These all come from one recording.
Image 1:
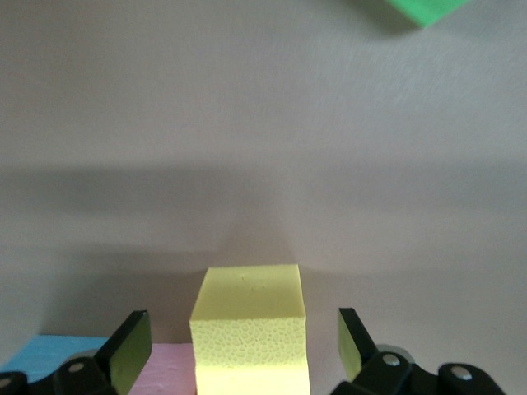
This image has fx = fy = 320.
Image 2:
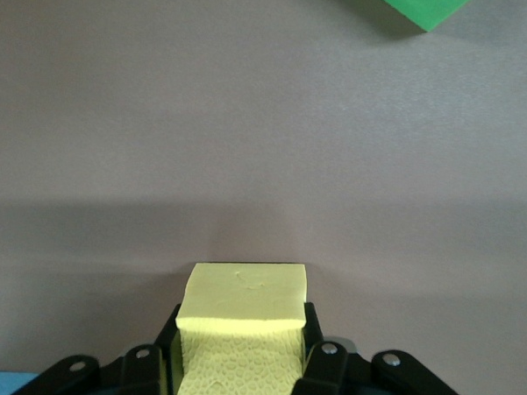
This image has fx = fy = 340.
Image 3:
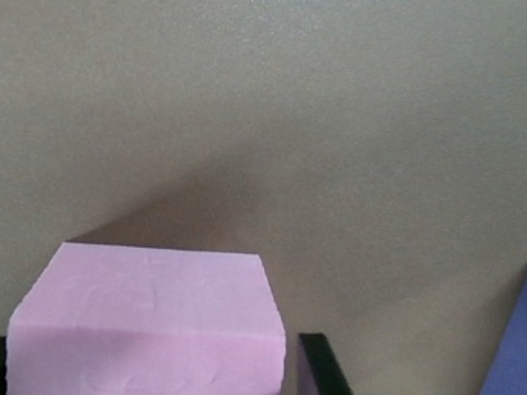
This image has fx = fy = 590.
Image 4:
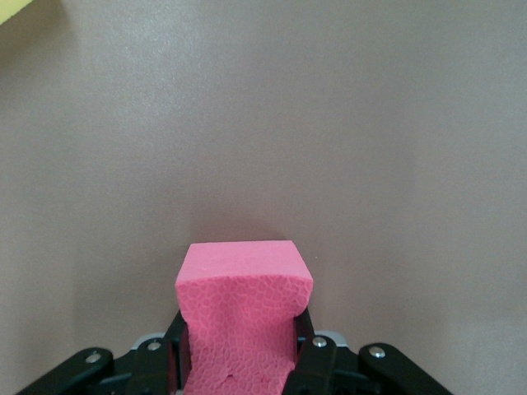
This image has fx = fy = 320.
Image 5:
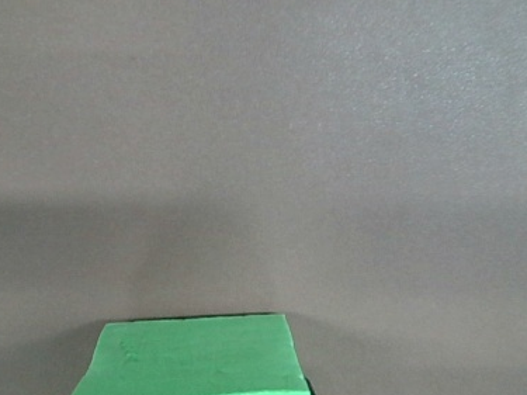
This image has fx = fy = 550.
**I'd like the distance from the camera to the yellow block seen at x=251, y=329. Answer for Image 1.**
0.152 meters

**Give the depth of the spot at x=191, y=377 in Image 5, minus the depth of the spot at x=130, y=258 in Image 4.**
-0.046 meters

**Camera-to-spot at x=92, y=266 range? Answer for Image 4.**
0.180 meters

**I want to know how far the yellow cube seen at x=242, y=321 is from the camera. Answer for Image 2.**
0.129 meters

